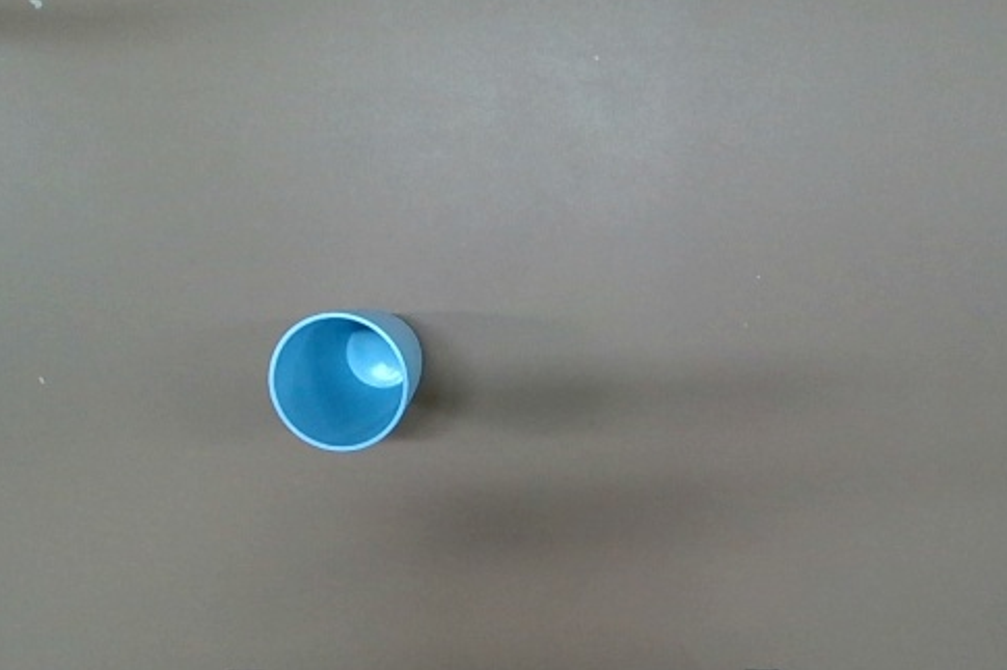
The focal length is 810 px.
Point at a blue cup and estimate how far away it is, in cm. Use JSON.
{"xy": [347, 370], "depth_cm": 54.6}
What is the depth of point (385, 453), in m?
0.570
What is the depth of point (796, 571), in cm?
58.1
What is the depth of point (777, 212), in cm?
52.7
